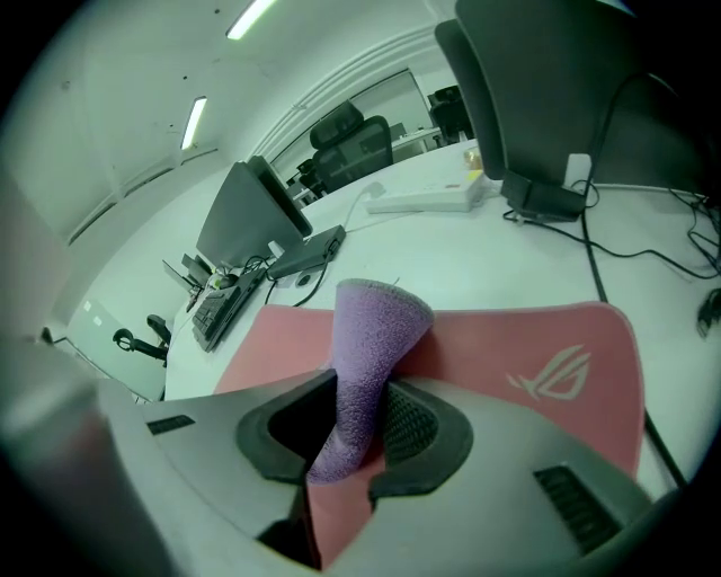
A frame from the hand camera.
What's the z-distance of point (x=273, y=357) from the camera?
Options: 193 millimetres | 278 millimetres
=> 193 millimetres
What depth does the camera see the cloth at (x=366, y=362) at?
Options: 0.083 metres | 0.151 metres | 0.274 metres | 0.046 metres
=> 0.083 metres
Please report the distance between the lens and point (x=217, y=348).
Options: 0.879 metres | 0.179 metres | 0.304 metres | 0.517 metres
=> 0.304 metres
